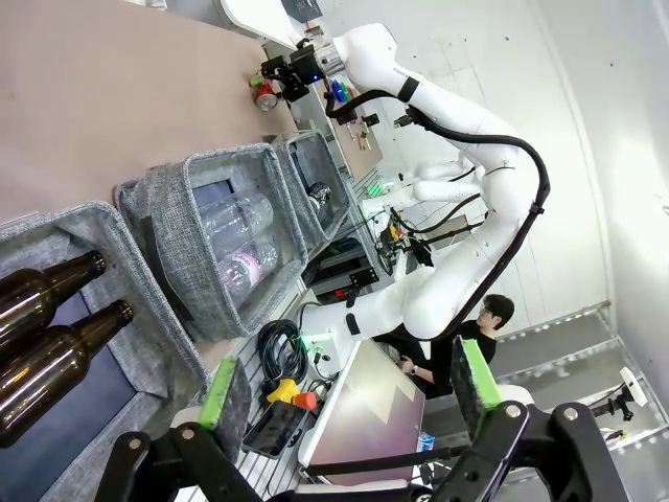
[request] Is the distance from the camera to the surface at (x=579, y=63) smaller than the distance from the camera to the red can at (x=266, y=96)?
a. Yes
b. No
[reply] b
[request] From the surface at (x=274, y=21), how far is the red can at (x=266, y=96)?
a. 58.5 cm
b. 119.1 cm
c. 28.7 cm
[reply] a
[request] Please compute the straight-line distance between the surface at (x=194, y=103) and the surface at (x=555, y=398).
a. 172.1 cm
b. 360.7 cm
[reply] b
